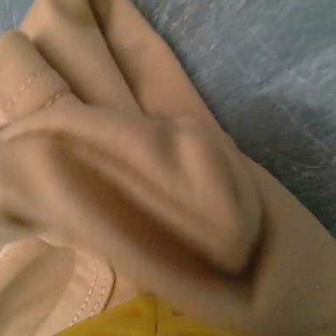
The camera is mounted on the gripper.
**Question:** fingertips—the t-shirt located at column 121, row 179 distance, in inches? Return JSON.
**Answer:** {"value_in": 1.8}

